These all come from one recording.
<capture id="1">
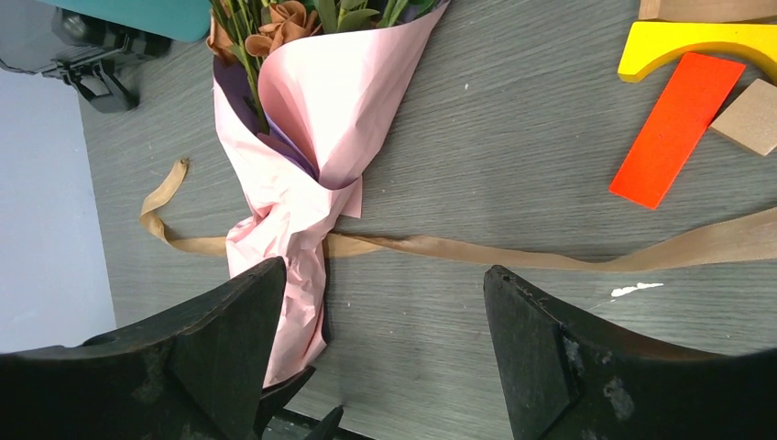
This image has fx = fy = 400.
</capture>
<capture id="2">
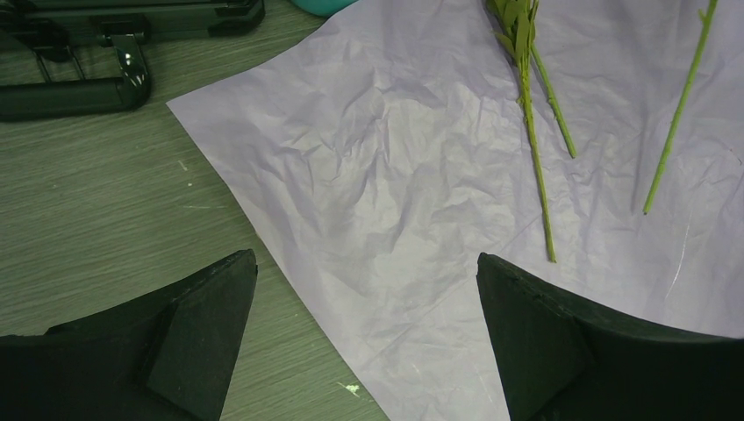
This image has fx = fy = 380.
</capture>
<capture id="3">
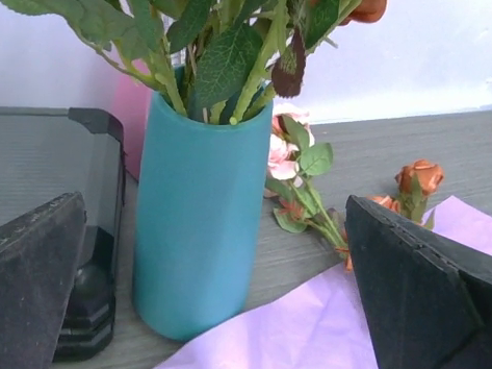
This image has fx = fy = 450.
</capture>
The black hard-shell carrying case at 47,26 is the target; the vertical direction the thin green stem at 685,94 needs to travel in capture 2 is up.
